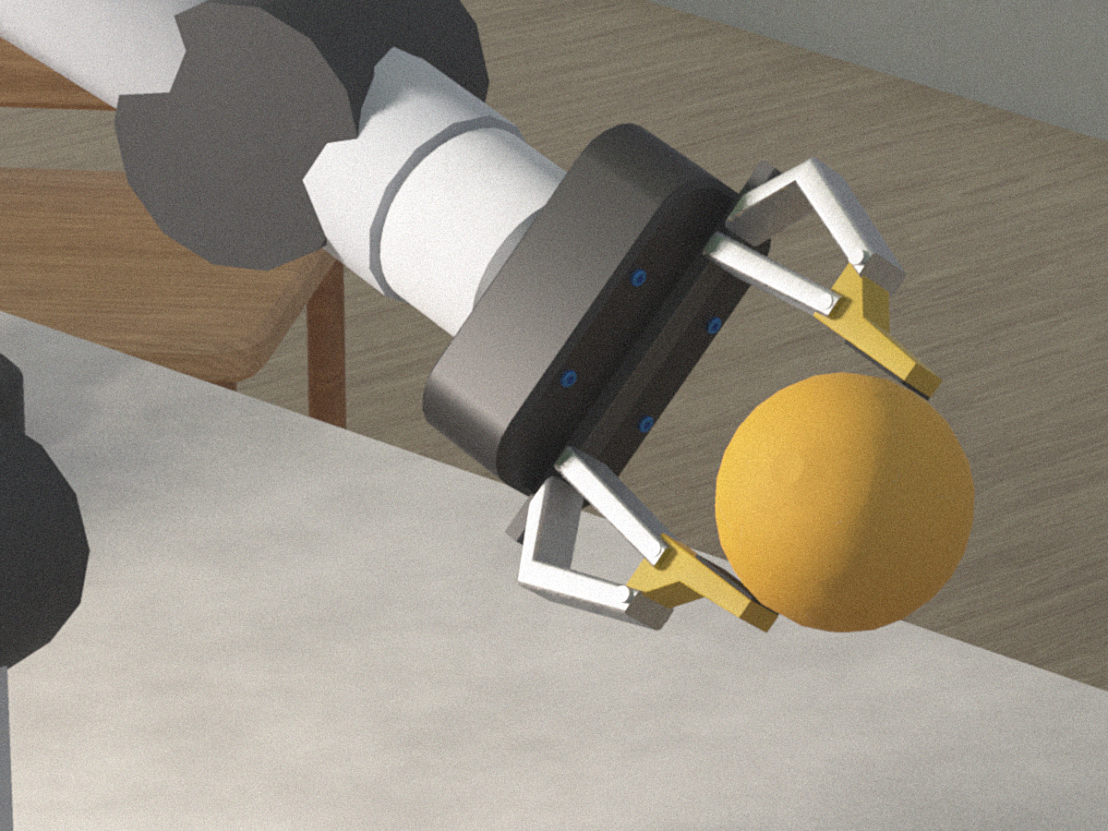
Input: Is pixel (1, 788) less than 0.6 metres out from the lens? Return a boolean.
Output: False
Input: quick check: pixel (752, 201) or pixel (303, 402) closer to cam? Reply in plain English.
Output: Pixel (752, 201) is closer.
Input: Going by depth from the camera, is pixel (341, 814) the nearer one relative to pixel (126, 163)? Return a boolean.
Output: False
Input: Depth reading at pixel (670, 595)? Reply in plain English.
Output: I'd say 1.41 metres.
